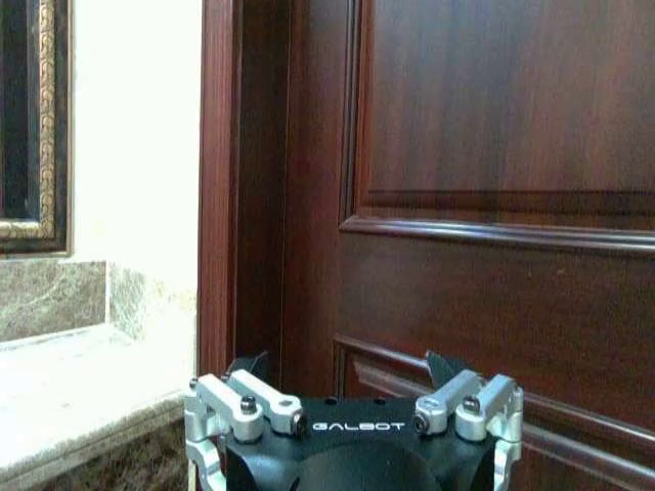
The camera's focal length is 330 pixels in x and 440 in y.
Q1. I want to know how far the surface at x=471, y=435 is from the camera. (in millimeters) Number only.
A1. 128

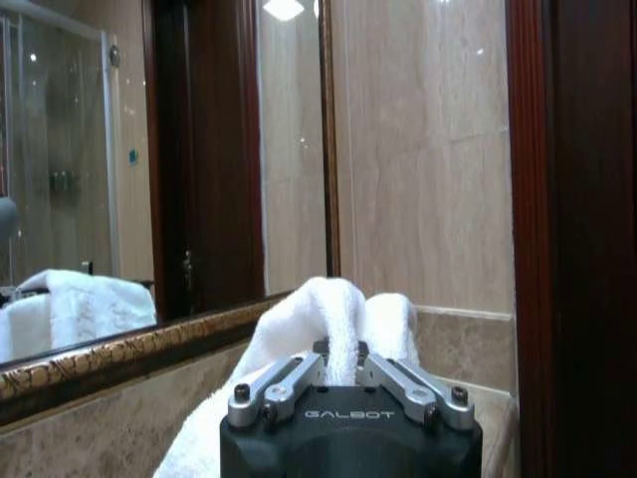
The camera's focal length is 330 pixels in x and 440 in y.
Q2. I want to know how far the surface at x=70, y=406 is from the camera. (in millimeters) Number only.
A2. 379

